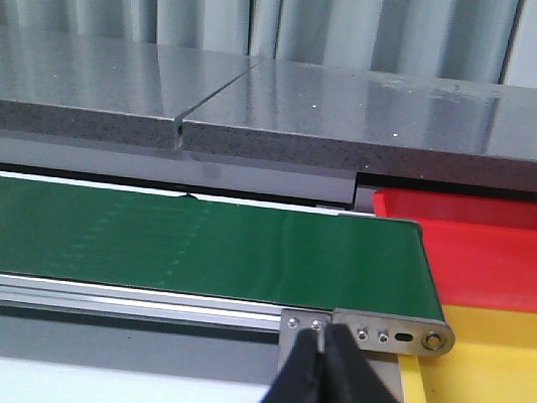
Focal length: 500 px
Prompt: Estimate the gripper-frame move that brings the fingertips to the yellow plastic tray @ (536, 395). (Unit: centimetres)
Response: Right by 15.4 centimetres, down by 17.0 centimetres and forward by 20.4 centimetres

